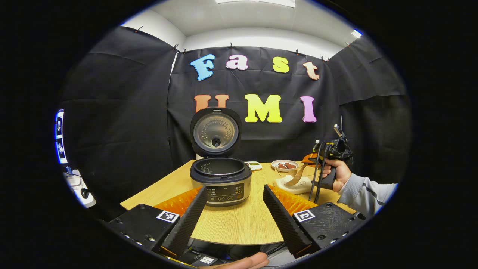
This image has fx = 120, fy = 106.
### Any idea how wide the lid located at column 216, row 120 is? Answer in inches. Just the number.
8.4

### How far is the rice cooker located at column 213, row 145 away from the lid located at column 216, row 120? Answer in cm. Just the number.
12.5

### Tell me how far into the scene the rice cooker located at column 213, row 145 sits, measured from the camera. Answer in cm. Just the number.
52.1

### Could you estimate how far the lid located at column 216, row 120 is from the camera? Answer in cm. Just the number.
48.2

